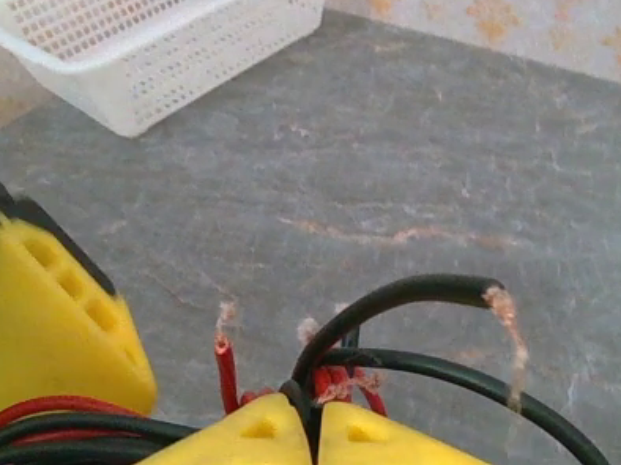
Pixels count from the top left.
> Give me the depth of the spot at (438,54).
Around 64.1 cm.
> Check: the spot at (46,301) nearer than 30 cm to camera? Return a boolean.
True
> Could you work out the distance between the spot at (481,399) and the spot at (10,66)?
Just about 64.1 cm.
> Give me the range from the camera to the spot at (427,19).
Looks like 67.0 cm.
